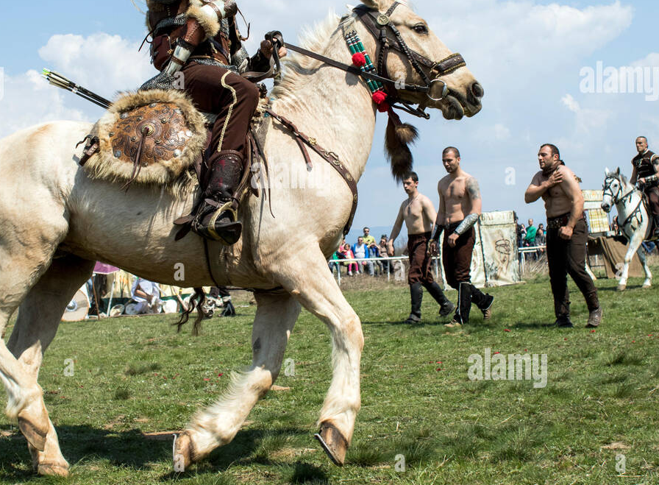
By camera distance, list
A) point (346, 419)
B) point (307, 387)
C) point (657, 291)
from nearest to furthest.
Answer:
1. point (346, 419)
2. point (307, 387)
3. point (657, 291)

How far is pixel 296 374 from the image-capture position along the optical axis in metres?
8.46

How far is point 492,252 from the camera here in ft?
71.3

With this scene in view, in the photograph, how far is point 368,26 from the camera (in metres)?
5.62

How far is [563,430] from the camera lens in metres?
5.27

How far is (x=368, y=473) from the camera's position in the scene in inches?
183

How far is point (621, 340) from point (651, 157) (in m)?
9.94

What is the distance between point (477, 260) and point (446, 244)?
10.0 metres

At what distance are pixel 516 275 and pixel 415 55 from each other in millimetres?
17054

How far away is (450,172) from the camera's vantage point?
40.5 feet

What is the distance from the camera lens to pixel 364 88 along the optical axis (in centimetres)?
554

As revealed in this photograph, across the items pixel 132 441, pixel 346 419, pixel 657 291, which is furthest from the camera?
pixel 657 291

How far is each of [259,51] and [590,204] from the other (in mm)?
18239

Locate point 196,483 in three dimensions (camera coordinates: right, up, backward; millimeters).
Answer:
(-784, -1409, -4539)

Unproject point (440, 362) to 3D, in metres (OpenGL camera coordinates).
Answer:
(1.21, -1.30, -8.50)

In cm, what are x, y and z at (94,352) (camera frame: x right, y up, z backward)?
(-364, -170, -1184)

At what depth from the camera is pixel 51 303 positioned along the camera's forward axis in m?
5.75

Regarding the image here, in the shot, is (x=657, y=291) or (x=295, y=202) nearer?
(x=295, y=202)

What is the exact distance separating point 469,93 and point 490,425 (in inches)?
93.9

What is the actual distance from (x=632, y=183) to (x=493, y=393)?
12866 mm

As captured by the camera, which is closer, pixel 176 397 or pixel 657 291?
pixel 176 397

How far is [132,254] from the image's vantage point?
5.09m

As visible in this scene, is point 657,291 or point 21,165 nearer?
point 21,165
